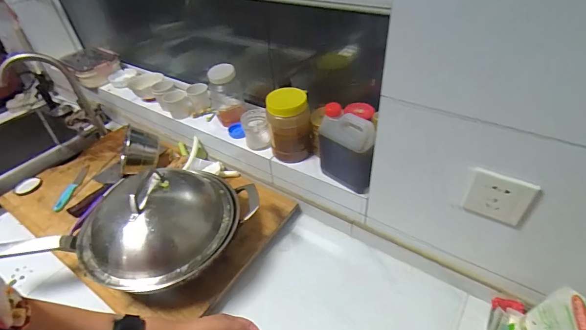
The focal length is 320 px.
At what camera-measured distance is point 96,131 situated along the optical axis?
3.789ft

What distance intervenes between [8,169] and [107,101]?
60.0 centimetres

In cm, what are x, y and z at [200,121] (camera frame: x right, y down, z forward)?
(-28.1, -13.3, 98.3)

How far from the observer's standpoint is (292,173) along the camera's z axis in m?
0.795

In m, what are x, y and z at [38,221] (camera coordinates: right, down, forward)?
(-0.669, 0.149, 0.850)

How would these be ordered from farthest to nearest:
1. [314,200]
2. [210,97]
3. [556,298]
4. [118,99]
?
1. [118,99]
2. [210,97]
3. [314,200]
4. [556,298]

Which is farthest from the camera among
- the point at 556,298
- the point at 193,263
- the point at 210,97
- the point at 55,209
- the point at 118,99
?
the point at 118,99

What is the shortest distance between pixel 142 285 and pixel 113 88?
2.850ft

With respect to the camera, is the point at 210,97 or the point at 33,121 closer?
the point at 210,97

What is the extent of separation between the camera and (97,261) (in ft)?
2.023

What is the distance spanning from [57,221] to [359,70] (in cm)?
88.3

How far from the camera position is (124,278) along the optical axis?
0.587 meters

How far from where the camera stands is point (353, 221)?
0.742 metres

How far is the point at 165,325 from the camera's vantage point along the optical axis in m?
0.426

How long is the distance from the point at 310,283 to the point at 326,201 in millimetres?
186

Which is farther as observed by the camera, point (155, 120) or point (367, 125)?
point (155, 120)

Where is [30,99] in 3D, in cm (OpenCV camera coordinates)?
(-114.2, -28.6, 140.2)

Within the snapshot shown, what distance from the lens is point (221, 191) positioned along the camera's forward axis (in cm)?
74.2

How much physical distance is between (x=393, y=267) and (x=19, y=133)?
5.463 feet

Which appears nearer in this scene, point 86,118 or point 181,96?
point 181,96

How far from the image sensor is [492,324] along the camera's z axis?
0.561 meters

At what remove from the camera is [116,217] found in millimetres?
606

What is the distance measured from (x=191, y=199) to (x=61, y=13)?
125.2cm
